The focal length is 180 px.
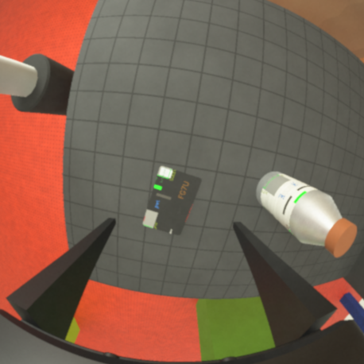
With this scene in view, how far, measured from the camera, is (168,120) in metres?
0.199

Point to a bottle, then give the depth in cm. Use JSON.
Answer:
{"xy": [306, 212], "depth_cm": 12.8}

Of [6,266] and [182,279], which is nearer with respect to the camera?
[182,279]

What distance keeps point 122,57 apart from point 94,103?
0.069 metres

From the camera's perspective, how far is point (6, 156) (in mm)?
862

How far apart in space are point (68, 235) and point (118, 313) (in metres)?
1.613

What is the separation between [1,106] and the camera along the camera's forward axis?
750 mm

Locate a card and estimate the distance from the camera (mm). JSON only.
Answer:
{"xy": [171, 200], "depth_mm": 225}

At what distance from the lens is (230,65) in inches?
7.16

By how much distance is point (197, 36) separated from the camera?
170 millimetres

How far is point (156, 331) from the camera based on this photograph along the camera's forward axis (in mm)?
1382

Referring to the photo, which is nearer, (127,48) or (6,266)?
(127,48)

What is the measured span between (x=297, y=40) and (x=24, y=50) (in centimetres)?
156.7

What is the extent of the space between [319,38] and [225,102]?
0.230m

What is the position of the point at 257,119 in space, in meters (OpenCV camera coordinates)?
(0.097, -0.077, 0.201)

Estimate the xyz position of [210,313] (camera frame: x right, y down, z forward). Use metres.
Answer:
(0.193, 0.860, 0.946)

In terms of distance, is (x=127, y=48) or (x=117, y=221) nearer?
(x=127, y=48)

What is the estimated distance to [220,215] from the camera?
23.4 cm

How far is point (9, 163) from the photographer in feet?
2.874
